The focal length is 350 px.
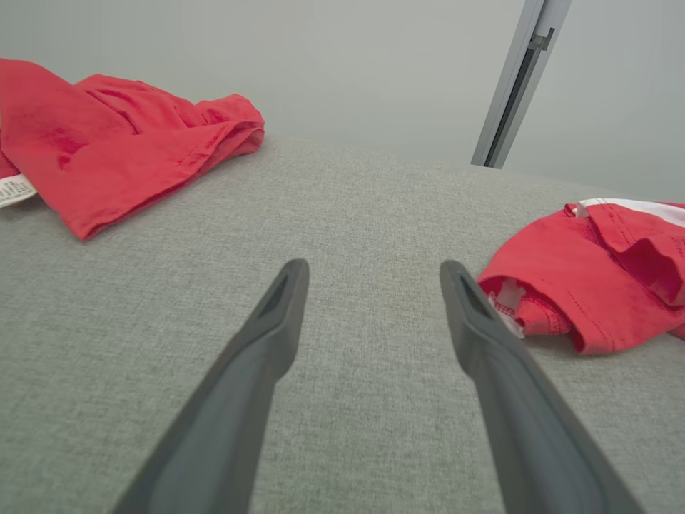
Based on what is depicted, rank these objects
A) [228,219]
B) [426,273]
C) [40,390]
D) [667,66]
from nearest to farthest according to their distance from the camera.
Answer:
[40,390] → [426,273] → [228,219] → [667,66]

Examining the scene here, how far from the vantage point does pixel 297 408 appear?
0.509 ft

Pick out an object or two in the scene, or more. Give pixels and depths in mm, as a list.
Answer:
- garment (643, 272): 179 mm

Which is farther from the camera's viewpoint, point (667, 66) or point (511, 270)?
point (667, 66)

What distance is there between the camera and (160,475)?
0.055m

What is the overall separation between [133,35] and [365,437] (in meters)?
0.750

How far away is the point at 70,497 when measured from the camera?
0.131 m

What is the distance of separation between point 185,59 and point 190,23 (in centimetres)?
6.1

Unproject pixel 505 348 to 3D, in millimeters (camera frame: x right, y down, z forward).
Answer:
(34, 19, 69)

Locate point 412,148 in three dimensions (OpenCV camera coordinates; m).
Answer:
(0.138, -0.215, 0.672)

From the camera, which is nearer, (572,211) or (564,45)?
(572,211)

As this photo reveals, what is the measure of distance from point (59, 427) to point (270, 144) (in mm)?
282

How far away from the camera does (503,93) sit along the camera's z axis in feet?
1.937

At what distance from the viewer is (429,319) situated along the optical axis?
0.631 ft

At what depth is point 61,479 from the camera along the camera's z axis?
0.440 ft

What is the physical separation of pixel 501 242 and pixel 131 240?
0.249m

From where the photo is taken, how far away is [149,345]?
0.573 feet

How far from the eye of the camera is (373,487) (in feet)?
0.442
